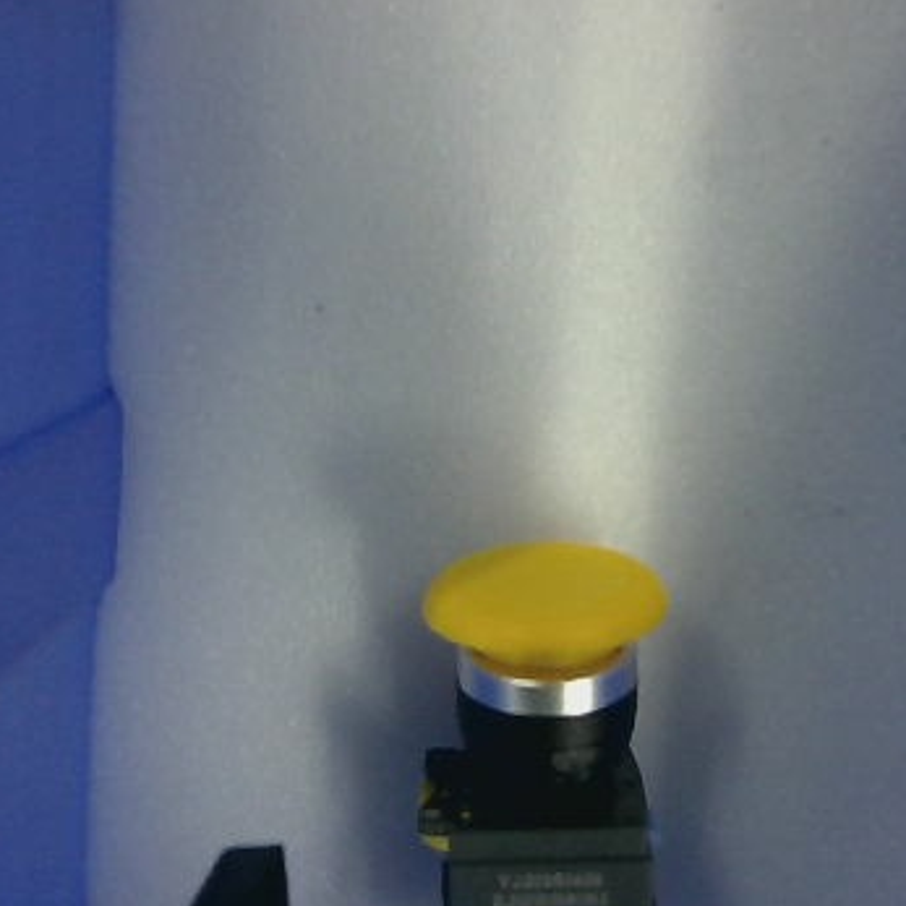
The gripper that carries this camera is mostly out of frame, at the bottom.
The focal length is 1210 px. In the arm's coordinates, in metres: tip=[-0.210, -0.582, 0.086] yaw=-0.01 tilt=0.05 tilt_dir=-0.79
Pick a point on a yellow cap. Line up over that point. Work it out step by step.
Yellow cap: pixel (546, 609)
Where the gripper would land: (629, 772)
Gap right in the picture ≈ -0.013 m
Gap up in the picture ≈ 0.028 m
Picture right, in the arm's axes = (cos(yaw), sin(yaw)) = (cos(-0.01), sin(-0.01)) = (1.000, -0.010)
Picture up, in the arm's axes = (-sin(yaw), cos(yaw)) = (0.010, 1.000)
Move = gap right × picture right + gap up × picture up = -0.013 × (1.000, -0.010) + 0.028 × (0.010, 1.000) = (-0.013, 0.028) m
New position = tip + move = (-0.210, -0.582) + (-0.013, 0.028) = (-0.223, -0.554) m
Distance to move = √((-0.013)² + 0.028²) = 0.031 m
Already lined up (within 0.02 m)? 0.031 ≥ 0.02, so no
